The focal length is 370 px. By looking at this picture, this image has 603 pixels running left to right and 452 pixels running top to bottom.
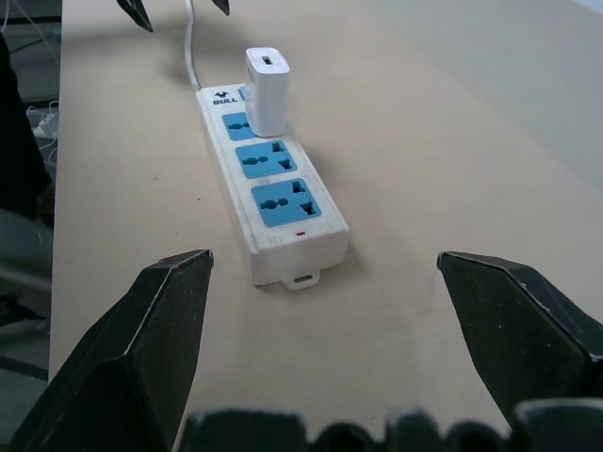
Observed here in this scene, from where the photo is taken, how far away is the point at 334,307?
0.688ft

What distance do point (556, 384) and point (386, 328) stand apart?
0.14m

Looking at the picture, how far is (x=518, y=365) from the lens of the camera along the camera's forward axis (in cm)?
7.0

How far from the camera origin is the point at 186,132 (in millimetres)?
317

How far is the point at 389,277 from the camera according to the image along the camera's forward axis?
22.6 cm

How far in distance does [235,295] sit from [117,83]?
27.3cm

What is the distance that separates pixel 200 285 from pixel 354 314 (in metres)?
0.13

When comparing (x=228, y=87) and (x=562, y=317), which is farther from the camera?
(x=228, y=87)

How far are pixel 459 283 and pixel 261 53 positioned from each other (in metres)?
0.21

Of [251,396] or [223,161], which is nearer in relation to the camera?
[251,396]

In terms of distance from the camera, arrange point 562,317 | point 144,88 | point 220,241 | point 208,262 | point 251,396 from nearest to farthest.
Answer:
point 562,317, point 208,262, point 251,396, point 220,241, point 144,88

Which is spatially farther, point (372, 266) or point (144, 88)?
point (144, 88)

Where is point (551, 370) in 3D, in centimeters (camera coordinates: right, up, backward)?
(4.3, -2.5, -6.2)

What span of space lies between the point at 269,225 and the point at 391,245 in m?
0.09

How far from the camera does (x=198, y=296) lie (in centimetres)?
9.1

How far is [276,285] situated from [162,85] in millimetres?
256

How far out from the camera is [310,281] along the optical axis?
21.7 cm

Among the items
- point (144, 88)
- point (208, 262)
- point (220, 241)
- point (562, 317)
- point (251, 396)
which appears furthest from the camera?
point (144, 88)

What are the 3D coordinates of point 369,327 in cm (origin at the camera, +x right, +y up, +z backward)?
(4.0, -5.5, -20.2)

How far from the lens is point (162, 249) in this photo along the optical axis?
233mm

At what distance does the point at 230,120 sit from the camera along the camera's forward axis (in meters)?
0.27

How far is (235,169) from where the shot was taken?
0.23 metres

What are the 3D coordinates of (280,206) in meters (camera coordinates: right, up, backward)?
(-0.009, 0.011, -0.213)
